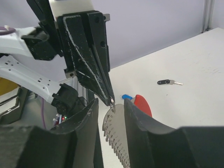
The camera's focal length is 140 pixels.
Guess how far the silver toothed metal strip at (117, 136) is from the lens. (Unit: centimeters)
In this image, the depth of the silver toothed metal strip at (117, 136) is roughly 17.7 centimeters.
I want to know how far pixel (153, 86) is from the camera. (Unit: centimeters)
Pixel (153, 86) is at a depth of 54.3 centimeters.
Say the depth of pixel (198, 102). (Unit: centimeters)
Measured from the camera, pixel (198, 102) is 43.2 centimeters away.
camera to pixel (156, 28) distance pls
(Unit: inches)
Relative to the camera, pixel (156, 28) sits at a depth of 28.3 inches.
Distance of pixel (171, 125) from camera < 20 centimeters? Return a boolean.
false
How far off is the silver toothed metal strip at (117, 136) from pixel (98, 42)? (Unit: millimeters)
Pixel (98, 42) and the silver toothed metal strip at (117, 136) sit about 128 millimeters from each other.
